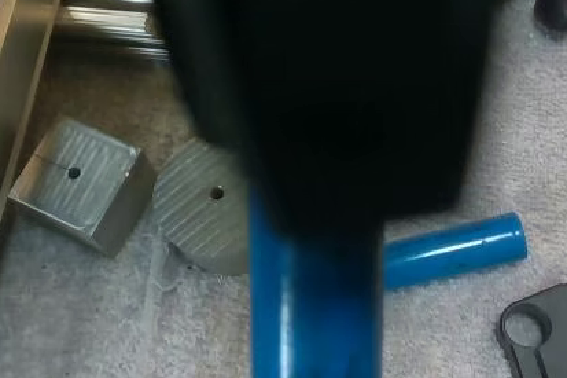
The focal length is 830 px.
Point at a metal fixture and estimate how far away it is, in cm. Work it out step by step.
Position in the image: (85, 183)
Endpoints: (34, 151), (141, 215)
Apparent span = sqrt((141 - 34)**2 + (215 - 151)**2) = 125 px
Physical span ~ 4.8 cm
Distance = focal length * physical span / apparent span = 830 * 4.8 / 125 = 31.9 cm
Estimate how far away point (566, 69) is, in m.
0.34
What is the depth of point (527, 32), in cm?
34.3
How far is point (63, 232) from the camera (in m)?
0.34
